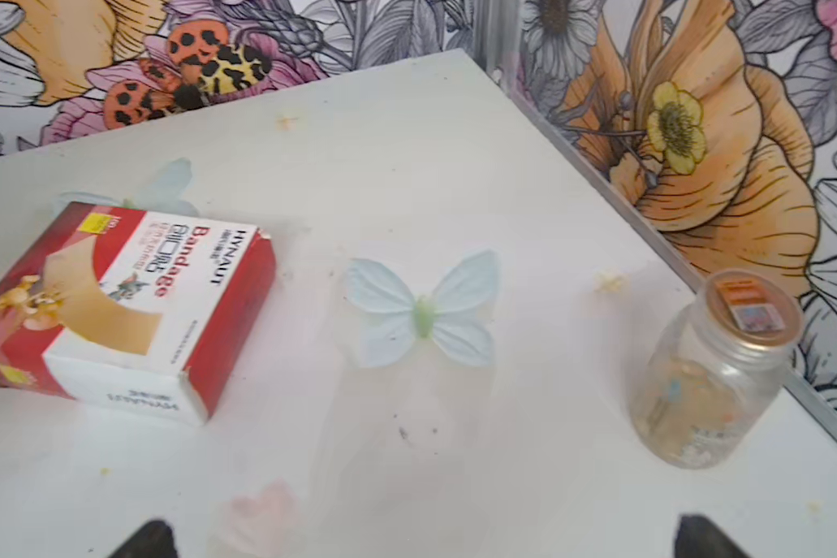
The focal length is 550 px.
In the pointing direction, the distance still to close between the jaws and the bandage box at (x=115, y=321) is 0.175 m.
From the hand's current position, the small jar at (x=705, y=392) is to the right.
The lateral move that lines the hand up with the bandage box is 0.165 m left.
The range from the camera to the small jar at (x=705, y=392) is 0.240 m.
